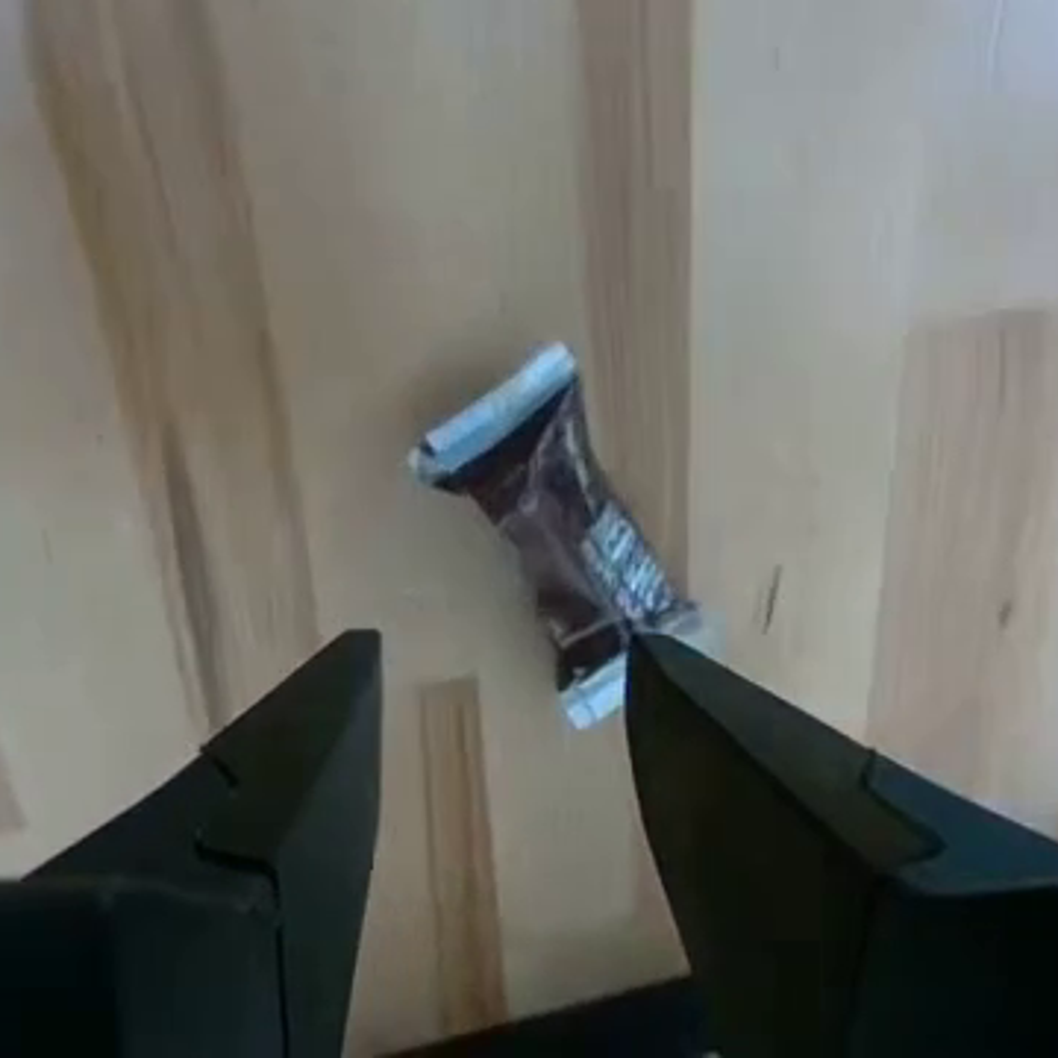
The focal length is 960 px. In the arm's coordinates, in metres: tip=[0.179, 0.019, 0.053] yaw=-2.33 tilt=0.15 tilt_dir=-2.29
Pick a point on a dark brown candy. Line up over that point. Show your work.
Dark brown candy: at (553, 542)
Spot straight below the gripper: (441, 503)
Offset right in the picture: about 0.018 m
Offset up in the picture: about -0.003 m
Picture right, in the arm's axes = (cos(yaw), sin(yaw)) = (cos(-2.33), sin(-2.33)) = (-0.688, -0.725)
Picture up, in the arm's axes = (-sin(yaw), cos(yaw)) = (0.725, -0.688)
Move = offset right * picture right + offset up * picture up = 0.018 * (-0.688, -0.725) + (-0.003) * (0.725, -0.688) = (-0.015, -0.011) m
Goal = tip + move = (0.179, 0.019) + (-0.015, -0.011) = (0.164, 0.008) m
Distance to move = sqrt((-0.015)^2 + (-0.011)^2) = 0.019 m
Lined up to begin with (within 0.02 m)? 0.019 < 0.02, so yes
